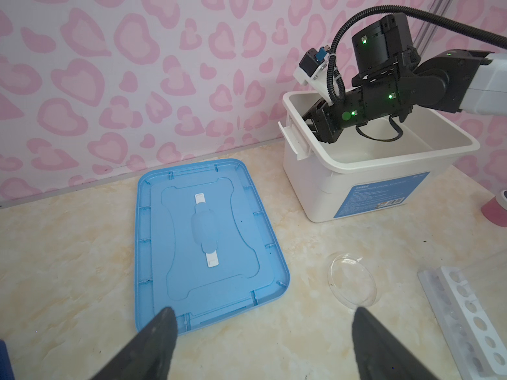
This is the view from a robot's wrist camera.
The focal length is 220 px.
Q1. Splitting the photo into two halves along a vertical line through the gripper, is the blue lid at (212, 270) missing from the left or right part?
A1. Right.

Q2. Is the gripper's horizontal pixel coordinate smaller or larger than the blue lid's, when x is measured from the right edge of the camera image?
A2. Smaller.

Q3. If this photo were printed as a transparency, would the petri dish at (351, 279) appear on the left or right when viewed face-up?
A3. Right.

